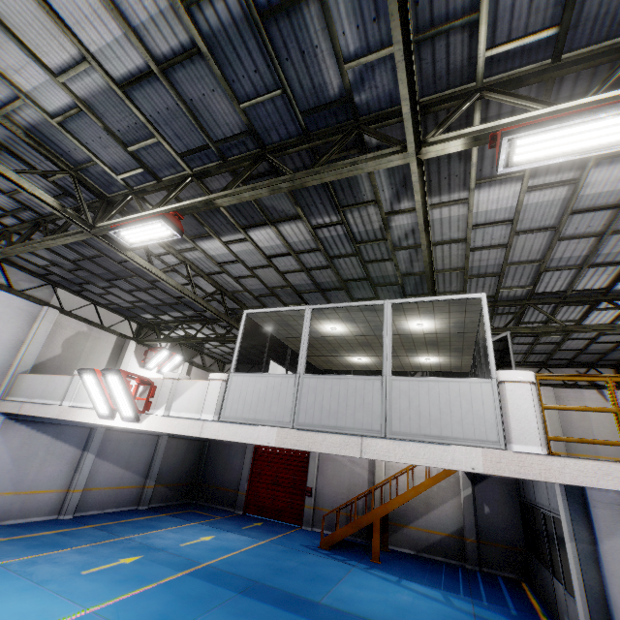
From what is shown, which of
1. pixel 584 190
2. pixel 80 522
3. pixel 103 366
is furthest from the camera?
pixel 103 366

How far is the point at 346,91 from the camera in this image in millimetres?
5000

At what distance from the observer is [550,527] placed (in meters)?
13.2

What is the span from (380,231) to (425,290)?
3.49 meters

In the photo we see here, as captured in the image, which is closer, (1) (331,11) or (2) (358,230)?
(1) (331,11)

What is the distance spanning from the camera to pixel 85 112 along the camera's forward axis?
5969mm

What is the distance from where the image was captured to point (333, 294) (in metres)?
11.6

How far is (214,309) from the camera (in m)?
11.5

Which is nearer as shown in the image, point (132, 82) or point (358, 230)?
point (132, 82)

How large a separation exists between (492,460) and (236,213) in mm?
7653

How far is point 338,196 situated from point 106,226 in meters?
5.58

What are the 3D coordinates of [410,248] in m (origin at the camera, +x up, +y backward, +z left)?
(1.68, -8.45, -2.73)

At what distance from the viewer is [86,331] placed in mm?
14562

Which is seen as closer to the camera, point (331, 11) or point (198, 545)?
point (331, 11)

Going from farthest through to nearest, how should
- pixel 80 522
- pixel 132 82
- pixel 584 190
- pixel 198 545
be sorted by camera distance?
1. pixel 80 522
2. pixel 198 545
3. pixel 584 190
4. pixel 132 82

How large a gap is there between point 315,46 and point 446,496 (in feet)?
58.5

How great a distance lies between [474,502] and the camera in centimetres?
1441

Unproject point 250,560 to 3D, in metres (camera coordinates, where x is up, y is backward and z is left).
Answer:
(-9.02, -11.16, 2.15)

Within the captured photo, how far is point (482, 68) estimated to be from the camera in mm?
4496

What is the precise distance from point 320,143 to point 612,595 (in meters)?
10.7

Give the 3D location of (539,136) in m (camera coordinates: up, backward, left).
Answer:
(2.18, -3.89, -2.87)

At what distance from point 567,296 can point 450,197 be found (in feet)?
20.1

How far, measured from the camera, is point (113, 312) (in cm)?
1577
